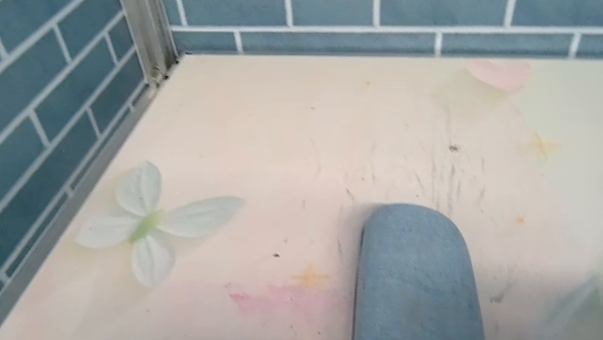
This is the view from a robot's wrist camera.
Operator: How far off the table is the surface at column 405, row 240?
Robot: 3.3 cm
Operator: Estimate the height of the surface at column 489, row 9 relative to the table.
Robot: 2.6 cm
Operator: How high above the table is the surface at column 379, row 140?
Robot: 0.0 cm
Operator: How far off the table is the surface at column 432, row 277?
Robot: 3.1 cm
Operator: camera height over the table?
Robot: 24.4 cm
